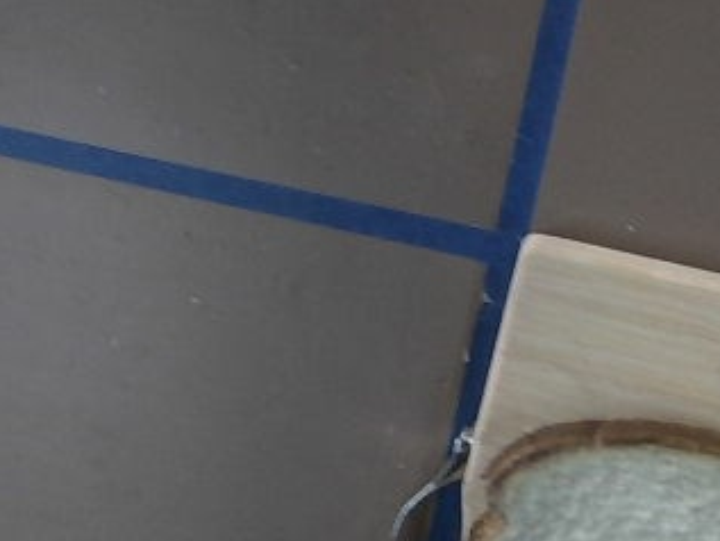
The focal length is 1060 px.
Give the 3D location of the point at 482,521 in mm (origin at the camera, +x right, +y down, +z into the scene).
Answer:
(37, 75, 320)

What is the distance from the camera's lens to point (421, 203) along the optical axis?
32.2 centimetres

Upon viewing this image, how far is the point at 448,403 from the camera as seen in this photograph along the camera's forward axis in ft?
1.097

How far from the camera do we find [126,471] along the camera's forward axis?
363 millimetres

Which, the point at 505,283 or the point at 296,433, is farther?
the point at 296,433

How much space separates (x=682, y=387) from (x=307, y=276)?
11.7cm

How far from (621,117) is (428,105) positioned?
0.186 feet

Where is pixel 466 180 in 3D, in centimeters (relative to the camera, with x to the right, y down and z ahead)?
(3.2, -2.7, 31.8)

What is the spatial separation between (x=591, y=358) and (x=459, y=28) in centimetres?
10.4

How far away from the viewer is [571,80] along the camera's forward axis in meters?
0.305

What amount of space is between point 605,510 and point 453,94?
0.424 feet

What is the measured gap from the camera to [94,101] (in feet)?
1.108

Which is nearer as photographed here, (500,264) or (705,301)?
(705,301)

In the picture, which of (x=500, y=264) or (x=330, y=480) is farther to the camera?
(x=330, y=480)

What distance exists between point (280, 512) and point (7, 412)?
3.99 inches

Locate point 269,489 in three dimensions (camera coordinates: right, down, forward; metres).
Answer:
(-0.030, 0.072, 0.353)

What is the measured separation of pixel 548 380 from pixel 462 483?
0.162 ft

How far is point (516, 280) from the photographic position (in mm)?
309

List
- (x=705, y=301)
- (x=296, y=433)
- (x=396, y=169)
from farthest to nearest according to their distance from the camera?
1. (x=296, y=433)
2. (x=396, y=169)
3. (x=705, y=301)

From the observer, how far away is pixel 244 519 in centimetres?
35.7

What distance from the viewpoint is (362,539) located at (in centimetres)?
35.0

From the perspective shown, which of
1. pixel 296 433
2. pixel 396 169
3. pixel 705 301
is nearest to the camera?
pixel 705 301

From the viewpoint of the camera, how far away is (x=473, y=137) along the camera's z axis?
0.315m
